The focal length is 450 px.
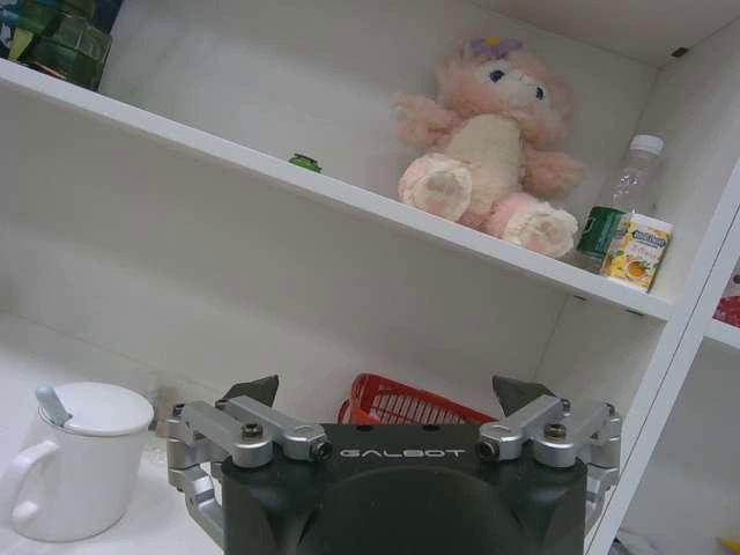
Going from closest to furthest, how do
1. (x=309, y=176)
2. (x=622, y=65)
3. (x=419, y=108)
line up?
(x=309, y=176)
(x=419, y=108)
(x=622, y=65)

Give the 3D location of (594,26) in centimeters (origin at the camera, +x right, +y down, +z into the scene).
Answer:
(30.3, -33.5, 59.0)

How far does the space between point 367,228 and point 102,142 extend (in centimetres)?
41.9

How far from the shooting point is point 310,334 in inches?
27.12

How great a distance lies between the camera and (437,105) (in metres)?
0.561

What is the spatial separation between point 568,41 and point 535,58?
0.414 ft

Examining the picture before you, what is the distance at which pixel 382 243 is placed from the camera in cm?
67.3

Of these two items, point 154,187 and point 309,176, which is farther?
point 154,187

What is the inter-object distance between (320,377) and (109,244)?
383mm

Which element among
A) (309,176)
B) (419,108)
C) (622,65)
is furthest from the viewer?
(622,65)

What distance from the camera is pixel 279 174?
43.4 cm

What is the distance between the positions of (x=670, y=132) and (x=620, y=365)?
29.9 cm

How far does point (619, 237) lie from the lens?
490 millimetres

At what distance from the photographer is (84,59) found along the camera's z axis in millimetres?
553

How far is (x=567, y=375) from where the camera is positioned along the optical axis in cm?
58.3

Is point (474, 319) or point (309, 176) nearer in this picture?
point (309, 176)

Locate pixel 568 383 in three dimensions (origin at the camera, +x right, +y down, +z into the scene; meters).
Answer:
(0.260, 0.131, 0.575)

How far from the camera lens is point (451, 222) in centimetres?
42.9

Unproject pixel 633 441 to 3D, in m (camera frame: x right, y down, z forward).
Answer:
(0.263, 0.157, 0.439)

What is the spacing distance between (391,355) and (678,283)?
1.248ft

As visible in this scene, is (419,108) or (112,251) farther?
(112,251)

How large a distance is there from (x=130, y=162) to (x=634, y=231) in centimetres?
68.0

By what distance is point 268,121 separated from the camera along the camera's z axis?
26.22 inches
